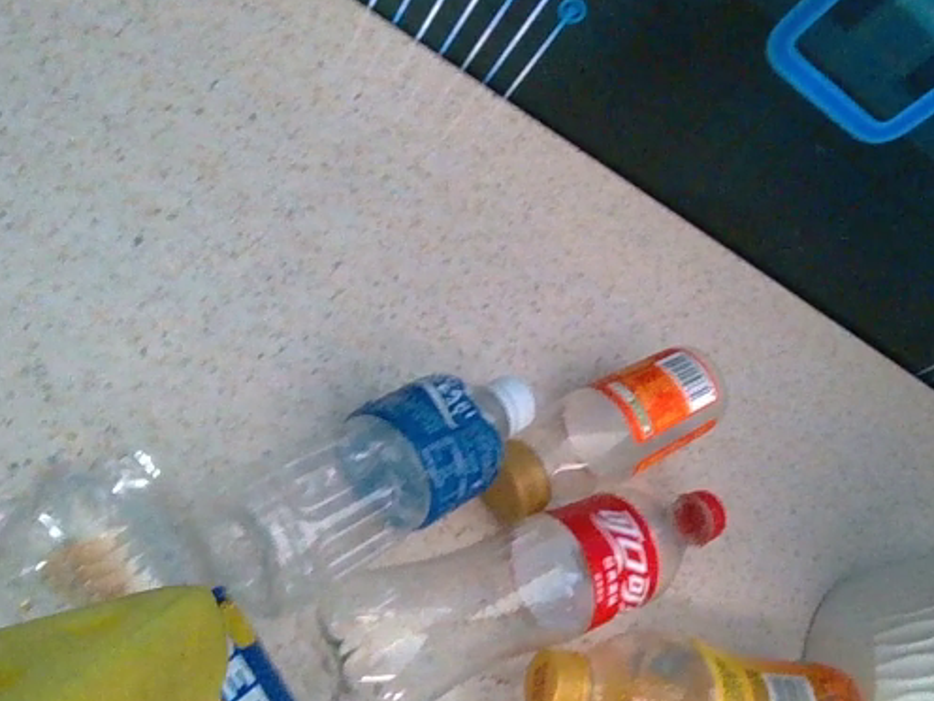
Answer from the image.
In pixel coordinates with the origin at the top-left and y increasing downward, which has the larger y value: the bottle located at column 620, row 424 or the cap located at column 558, row 671?

the cap

Sorting by position in the frame with the highest in the image listed first, which of the cap located at column 558, row 671 or the bottle located at column 620, row 424 comes first?

the bottle

